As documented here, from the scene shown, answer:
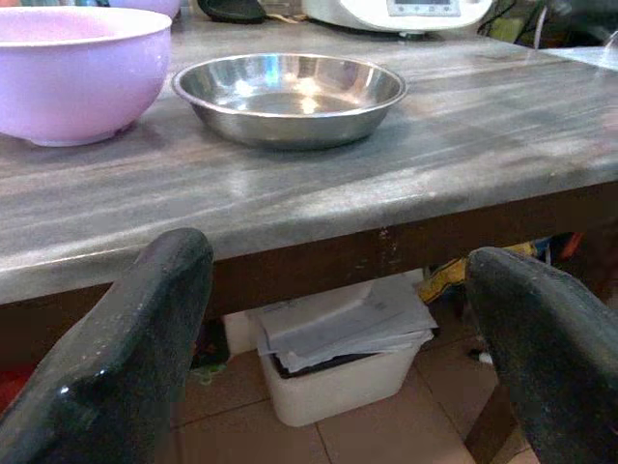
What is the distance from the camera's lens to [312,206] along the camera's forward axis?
197 millimetres

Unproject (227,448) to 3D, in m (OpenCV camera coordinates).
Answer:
(-0.175, 0.449, 0.803)

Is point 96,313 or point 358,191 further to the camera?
point 358,191

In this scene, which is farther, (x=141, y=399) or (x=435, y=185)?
(x=435, y=185)

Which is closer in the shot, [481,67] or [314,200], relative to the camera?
[314,200]

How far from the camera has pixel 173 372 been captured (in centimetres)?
7.4

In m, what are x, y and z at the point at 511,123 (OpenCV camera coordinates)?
(0.151, -0.081, 0.295)

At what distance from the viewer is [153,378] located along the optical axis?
65mm

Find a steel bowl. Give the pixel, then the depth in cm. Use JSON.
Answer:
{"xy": [291, 96], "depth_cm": 30.4}

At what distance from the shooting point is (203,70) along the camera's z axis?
0.278 m

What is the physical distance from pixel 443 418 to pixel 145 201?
883 millimetres

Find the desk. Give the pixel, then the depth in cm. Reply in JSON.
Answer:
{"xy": [319, 194], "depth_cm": 20.7}

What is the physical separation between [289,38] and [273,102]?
31.1 cm

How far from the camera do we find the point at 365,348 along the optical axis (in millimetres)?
717

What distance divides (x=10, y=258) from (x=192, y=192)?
0.081 m

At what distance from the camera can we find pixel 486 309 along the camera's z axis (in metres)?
0.090

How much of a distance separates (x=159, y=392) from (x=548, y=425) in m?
0.068

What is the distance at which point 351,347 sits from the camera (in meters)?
0.704

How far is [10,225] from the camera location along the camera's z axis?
175mm
